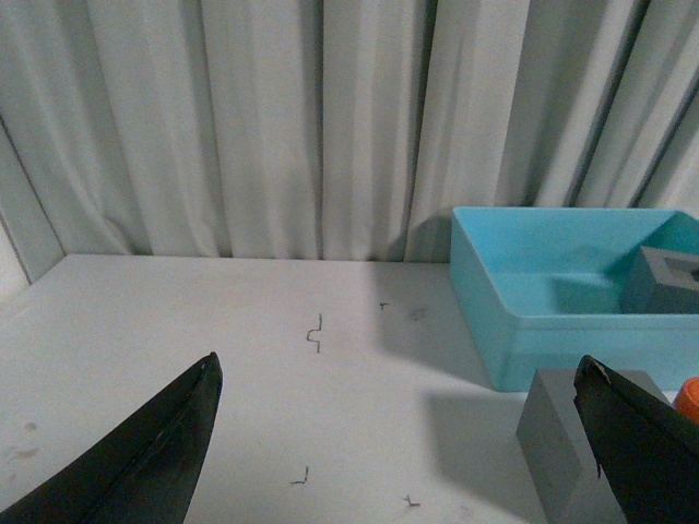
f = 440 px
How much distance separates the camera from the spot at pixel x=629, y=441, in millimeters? Roughly 82mm.
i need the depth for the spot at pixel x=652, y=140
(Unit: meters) Its depth is about 0.538m.
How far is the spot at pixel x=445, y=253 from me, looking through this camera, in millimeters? The spot at pixel x=445, y=253 sits about 638mm away.
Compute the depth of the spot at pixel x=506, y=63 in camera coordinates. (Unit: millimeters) I'd estimate 486mm.
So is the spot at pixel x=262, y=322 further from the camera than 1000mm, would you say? No.
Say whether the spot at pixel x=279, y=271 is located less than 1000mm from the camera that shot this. Yes.
